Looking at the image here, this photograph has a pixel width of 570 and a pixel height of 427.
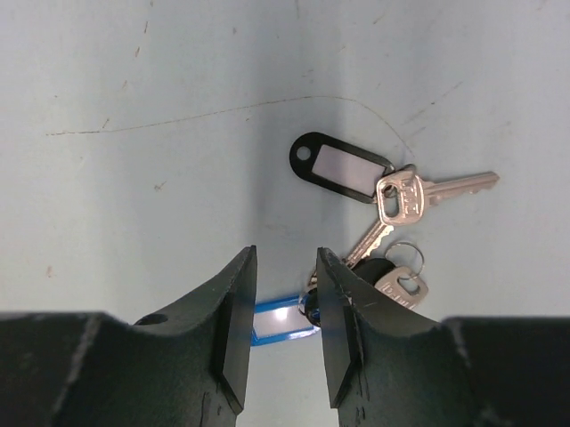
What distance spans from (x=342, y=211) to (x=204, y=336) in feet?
0.366

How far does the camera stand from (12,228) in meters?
0.179

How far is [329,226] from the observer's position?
0.541ft

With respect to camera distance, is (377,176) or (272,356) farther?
(272,356)

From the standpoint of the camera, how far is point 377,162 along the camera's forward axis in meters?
0.155

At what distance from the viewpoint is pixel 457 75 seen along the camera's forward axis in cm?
14.6

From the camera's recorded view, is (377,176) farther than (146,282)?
No

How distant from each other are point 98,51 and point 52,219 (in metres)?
0.086

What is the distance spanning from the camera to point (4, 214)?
178mm

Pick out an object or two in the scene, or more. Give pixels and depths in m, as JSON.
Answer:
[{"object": "black tag", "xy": [338, 168], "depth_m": 0.157}, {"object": "keys", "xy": [405, 198], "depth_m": 0.157}, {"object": "blue tag", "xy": [285, 323], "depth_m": 0.178}]

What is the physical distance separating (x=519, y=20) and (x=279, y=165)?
4.51 inches

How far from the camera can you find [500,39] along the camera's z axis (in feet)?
0.463

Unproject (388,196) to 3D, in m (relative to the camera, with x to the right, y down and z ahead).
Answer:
(0.045, -0.009, 0.158)

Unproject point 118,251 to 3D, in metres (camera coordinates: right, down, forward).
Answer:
(-0.087, 0.018, 0.177)

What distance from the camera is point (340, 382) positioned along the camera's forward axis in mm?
79

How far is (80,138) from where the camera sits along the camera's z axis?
0.165 m

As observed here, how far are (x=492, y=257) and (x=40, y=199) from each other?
0.223 metres
